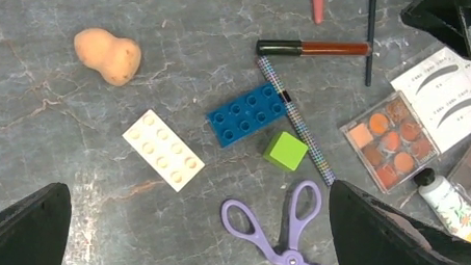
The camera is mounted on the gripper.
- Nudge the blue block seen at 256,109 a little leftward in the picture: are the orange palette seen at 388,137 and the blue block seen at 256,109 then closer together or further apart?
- Further apart.
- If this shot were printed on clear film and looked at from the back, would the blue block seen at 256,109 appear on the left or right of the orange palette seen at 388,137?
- Right.
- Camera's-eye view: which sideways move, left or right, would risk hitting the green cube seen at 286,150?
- Right.
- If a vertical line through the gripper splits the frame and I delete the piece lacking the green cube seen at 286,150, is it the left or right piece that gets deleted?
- Left.
